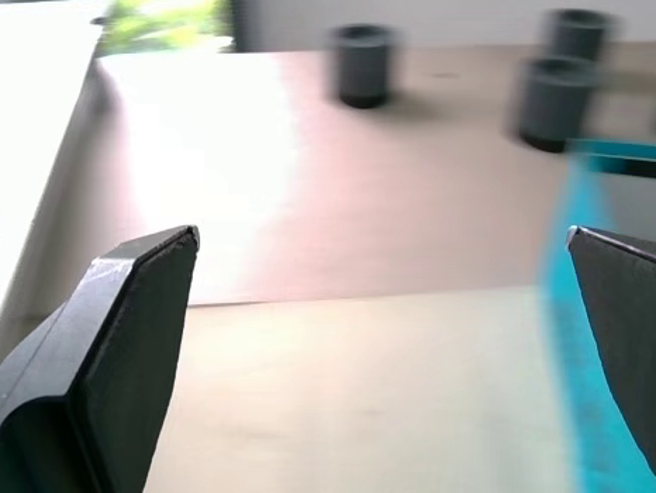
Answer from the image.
Taking the spot at (x=79, y=488) as the reference, how far behind it is the spot at (x=294, y=262) in depth in m? Leave out the unit.
0.271
Note to self: check how much farther the spot at (x=580, y=116) is from the camera than the spot at (x=124, y=250). Give it in m. Leave out the unit.
0.335
The spot at (x=124, y=250) from the spot at (x=580, y=116), distance in m? Leave out the unit.
0.418
From the spot at (x=503, y=426), how far is the spot at (x=294, y=262) in m? Leave out the unit.
0.150
How far is the spot at (x=622, y=347) from me, looking through this camera in m? Leave out the unit.
0.086
does the camera sit more than 0.1 m from the spot at (x=456, y=404)
Answer yes or no.
Yes
